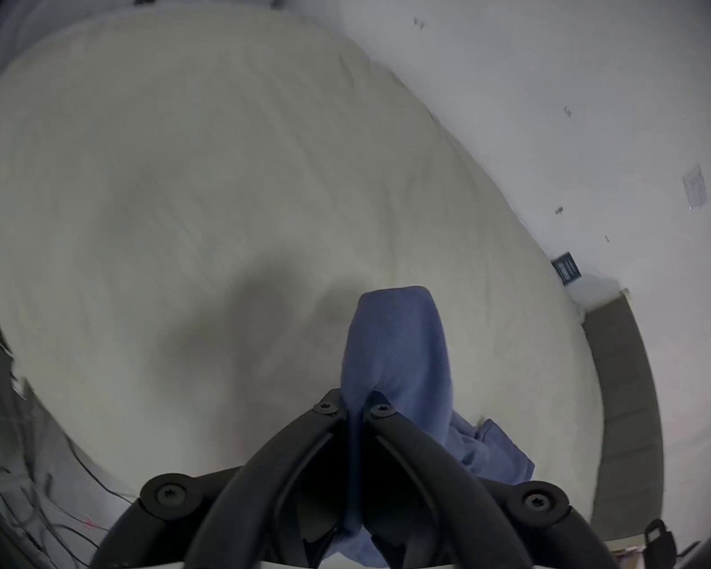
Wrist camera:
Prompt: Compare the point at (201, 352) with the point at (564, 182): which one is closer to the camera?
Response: point at (201, 352)

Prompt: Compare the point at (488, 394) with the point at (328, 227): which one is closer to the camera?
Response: point at (328, 227)

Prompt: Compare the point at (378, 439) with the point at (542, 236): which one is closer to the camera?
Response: point at (378, 439)

